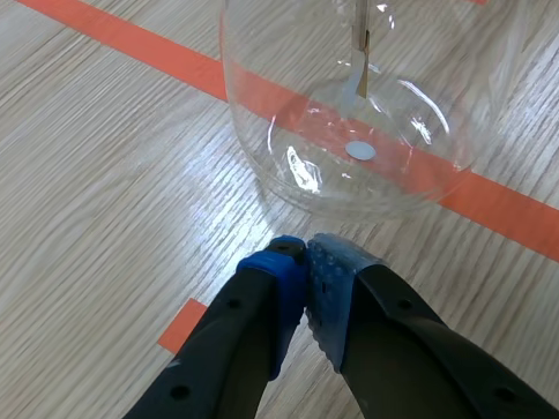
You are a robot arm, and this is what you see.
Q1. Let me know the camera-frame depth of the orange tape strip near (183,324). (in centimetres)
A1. approx. 16.1 centimeters

